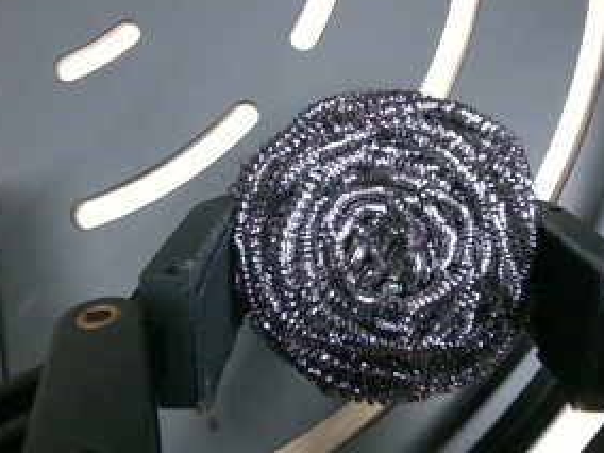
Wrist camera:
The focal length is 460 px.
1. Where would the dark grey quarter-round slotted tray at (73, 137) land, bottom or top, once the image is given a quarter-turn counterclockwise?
bottom
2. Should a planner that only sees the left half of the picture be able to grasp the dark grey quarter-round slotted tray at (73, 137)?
yes
